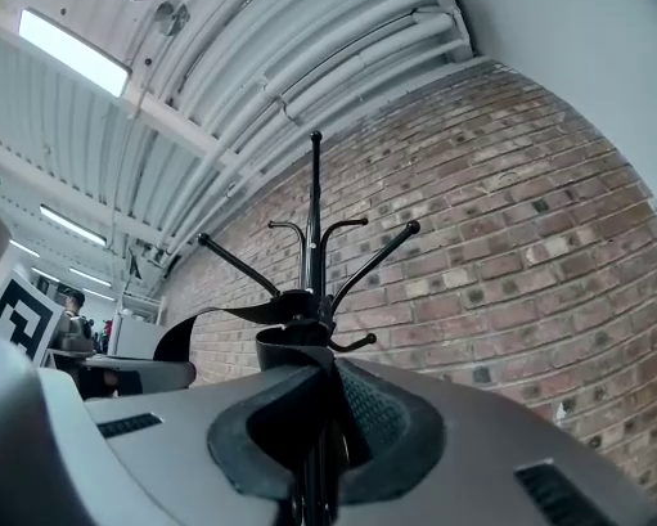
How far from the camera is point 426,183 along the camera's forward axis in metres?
0.578

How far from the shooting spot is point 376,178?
0.724 m

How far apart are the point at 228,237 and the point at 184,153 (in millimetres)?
949

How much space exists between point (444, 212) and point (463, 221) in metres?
0.064

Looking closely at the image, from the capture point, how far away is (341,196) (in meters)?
0.810

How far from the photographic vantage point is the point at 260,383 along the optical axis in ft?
0.251

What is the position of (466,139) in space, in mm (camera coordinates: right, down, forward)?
(488, -439, 531)

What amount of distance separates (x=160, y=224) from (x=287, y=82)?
2.698 meters

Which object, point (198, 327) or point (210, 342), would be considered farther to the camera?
point (198, 327)

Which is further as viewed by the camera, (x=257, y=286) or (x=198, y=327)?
(x=198, y=327)

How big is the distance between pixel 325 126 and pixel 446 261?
1.130 m

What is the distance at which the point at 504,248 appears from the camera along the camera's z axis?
37.8cm

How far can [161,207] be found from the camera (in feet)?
6.510

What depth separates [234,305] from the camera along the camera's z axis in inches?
40.32

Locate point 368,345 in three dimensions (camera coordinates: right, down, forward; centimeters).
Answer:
(11.0, 23.0, 51.1)

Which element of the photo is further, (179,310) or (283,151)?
(179,310)

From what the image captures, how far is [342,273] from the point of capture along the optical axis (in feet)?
2.148

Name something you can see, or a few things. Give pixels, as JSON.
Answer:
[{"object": "strap", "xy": [291, 328]}]
